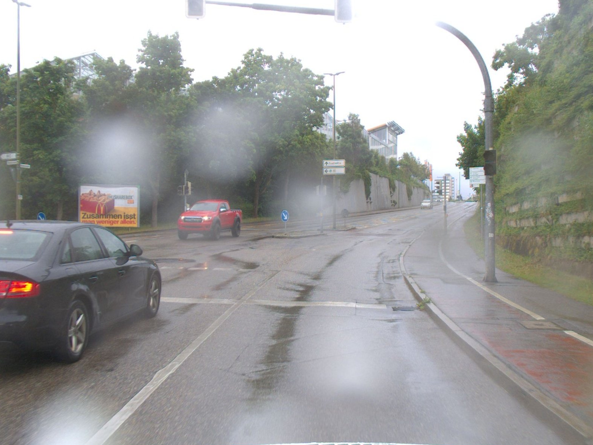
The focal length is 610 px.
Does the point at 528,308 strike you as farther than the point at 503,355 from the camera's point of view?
Yes

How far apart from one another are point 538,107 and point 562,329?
16.2m

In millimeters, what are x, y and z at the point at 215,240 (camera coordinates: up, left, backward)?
(-891, 4070, -30897)

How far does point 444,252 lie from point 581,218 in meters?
8.34

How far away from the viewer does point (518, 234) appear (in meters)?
21.1

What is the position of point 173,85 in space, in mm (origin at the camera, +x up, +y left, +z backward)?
(8710, 8197, -40833)

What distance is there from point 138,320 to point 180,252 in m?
14.9

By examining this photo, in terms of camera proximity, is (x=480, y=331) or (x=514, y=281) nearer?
(x=480, y=331)

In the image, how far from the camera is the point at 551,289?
39.6ft

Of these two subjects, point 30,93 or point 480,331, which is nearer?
point 480,331

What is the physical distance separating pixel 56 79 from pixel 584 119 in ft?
105

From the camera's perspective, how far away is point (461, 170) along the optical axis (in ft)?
218

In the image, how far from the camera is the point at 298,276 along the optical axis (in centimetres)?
1563

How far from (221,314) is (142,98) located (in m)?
32.4

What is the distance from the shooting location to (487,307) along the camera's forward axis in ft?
31.6

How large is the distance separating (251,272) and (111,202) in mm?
26642

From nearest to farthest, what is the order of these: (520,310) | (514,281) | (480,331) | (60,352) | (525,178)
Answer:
(60,352)
(480,331)
(520,310)
(514,281)
(525,178)

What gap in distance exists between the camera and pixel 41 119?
38.8 m

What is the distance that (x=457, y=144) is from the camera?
67.8 metres

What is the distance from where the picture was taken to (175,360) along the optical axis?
6526 mm

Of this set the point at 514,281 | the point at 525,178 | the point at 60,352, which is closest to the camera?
the point at 60,352

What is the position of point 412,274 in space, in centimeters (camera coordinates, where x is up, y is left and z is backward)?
(-135, -315, -1636)

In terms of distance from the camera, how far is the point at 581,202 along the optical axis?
48.3ft
